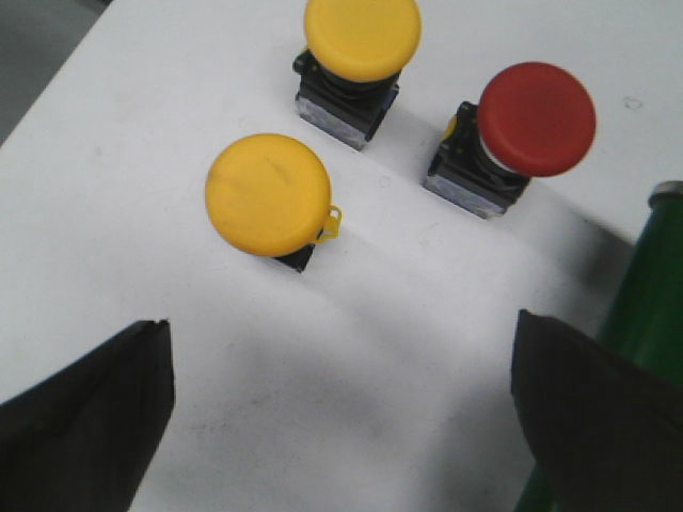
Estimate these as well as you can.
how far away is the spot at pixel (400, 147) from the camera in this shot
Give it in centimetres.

24.4

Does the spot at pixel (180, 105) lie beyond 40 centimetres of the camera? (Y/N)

N

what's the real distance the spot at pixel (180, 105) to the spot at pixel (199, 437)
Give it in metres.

0.144

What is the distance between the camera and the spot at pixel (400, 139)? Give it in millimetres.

244

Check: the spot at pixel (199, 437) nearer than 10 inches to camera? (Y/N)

Y

